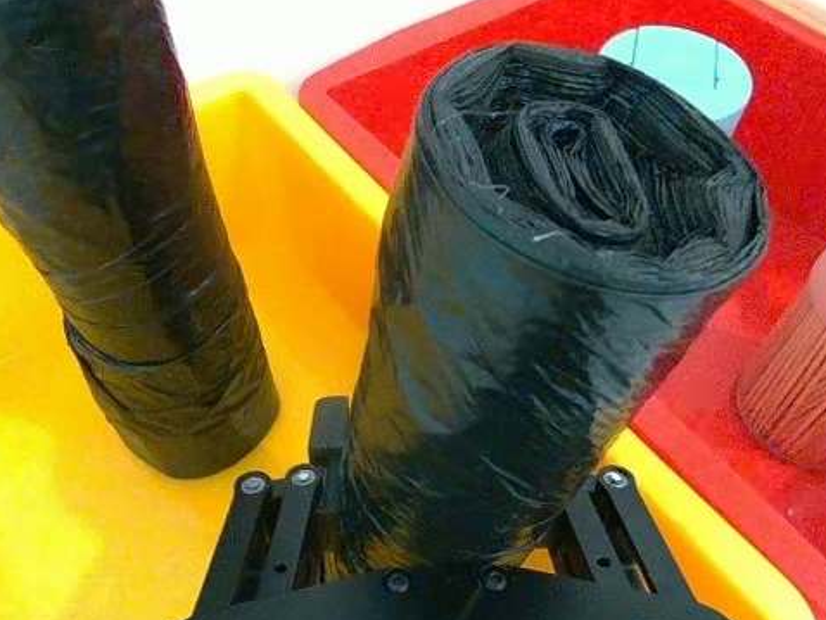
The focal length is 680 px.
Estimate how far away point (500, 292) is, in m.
0.078
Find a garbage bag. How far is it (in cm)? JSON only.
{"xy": [576, 218], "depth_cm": 9.3}
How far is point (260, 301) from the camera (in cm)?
25.9
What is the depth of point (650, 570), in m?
0.127
